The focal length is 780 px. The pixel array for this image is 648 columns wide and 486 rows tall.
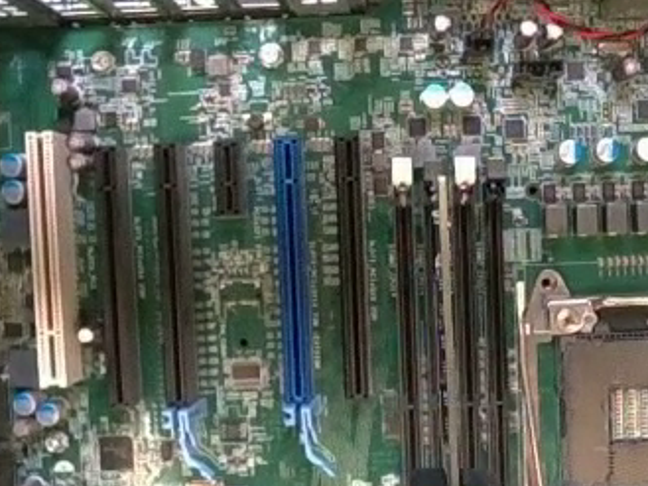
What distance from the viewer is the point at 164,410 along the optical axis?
0.263 meters

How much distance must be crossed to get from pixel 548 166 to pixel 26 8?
0.179 meters

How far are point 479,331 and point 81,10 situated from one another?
170 mm

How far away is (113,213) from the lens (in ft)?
0.875

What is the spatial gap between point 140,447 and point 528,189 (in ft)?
0.534

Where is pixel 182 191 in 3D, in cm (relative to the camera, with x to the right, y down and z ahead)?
(-4.7, -1.7, 26.5)

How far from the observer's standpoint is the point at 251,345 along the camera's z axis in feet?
0.896

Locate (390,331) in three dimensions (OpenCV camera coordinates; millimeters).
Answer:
(24, 31, 268)

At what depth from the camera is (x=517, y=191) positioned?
264mm

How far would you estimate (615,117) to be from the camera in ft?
0.856

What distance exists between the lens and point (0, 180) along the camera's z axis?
27.7cm

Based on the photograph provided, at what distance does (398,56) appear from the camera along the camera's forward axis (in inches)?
10.50

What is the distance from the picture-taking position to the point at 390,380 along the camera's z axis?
0.269 m

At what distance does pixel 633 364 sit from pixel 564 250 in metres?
0.047

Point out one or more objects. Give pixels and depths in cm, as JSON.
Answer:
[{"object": "socket", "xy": [631, 414], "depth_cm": 26.1}]
